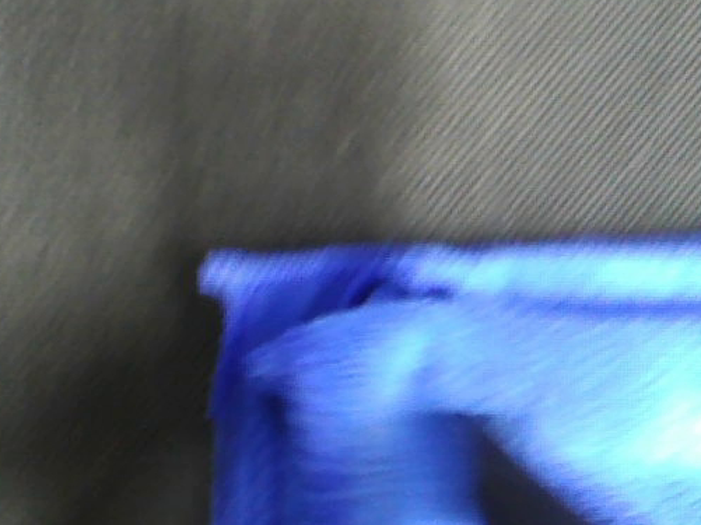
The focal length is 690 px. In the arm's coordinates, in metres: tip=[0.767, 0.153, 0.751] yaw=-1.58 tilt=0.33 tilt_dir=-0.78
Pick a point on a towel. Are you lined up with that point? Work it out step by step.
Towel: at (619, 366)
Going straight down, the gripper lands at: (334, 468)
Gap right in the picture ~ 0.057 m
Gap up in the picture ~ 0.017 m
Picture right, in the arm's axes = (cos(yaw), sin(yaw)) = (cos(-1.58), sin(-1.58)) = (-0.009, -1.000)
Picture up, in the arm's axes = (-sin(yaw), cos(yaw)) = (1.000, -0.009)
Move = gap right * picture right + gap up * picture up = 0.057 * (-0.009, -1.000) + 0.017 * (1.000, -0.009) = (0.016, -0.057) m
Goal = tip + move = (0.767, 0.153) + (0.016, -0.057) = (0.783, 0.096) m
Distance to move = sqrt(0.016**2 + (-0.057)**2) = 0.059 m
Lined up (within 0.02 m)? 0.059 >= 0.02, so no
